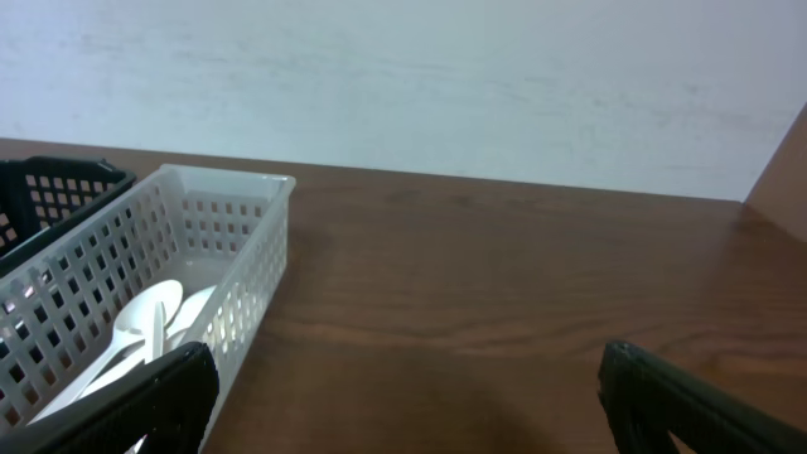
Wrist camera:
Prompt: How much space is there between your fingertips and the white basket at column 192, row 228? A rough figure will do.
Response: 14 inches

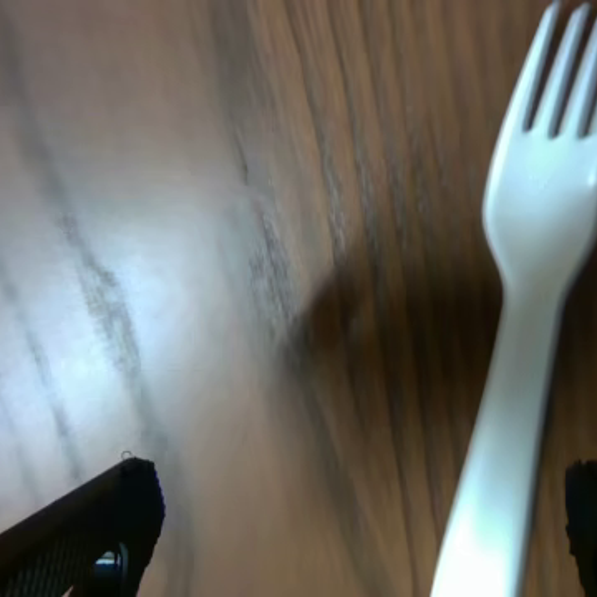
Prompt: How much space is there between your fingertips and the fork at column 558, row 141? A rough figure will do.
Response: 3 inches

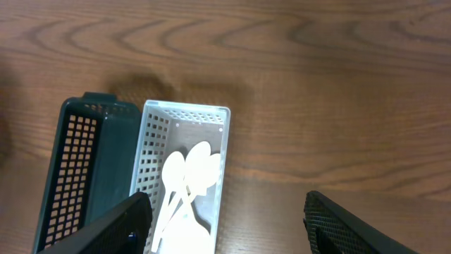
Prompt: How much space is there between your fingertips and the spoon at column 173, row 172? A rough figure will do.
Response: 12 inches

